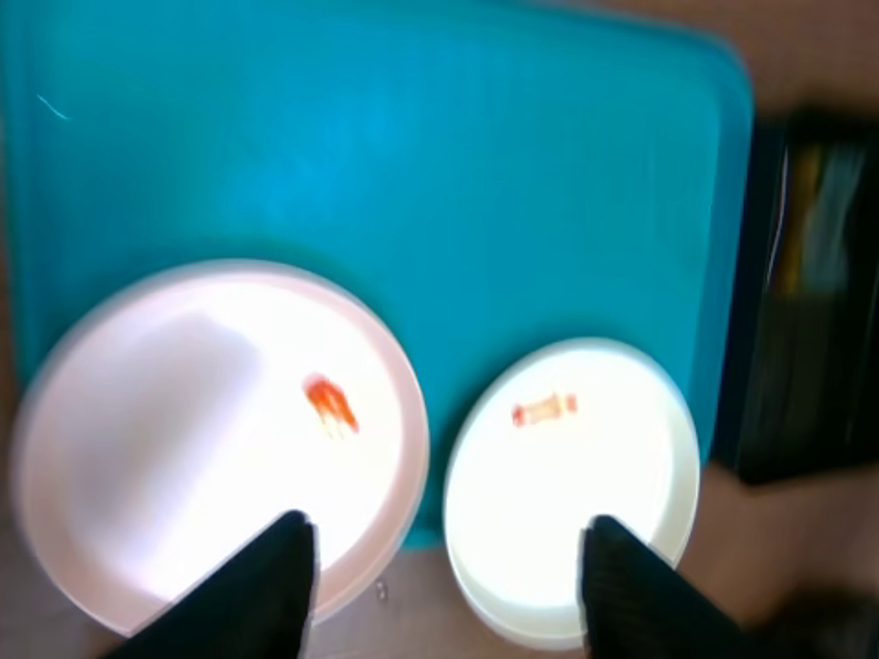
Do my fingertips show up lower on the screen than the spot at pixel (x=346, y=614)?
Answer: no
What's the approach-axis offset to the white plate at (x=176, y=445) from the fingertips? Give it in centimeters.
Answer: 16.2 centimeters
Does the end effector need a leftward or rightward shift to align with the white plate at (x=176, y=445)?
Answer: left
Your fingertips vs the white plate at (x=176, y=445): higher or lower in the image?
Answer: lower
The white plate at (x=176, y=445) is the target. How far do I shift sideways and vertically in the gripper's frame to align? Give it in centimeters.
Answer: left 13.2 centimeters, down 10.4 centimeters
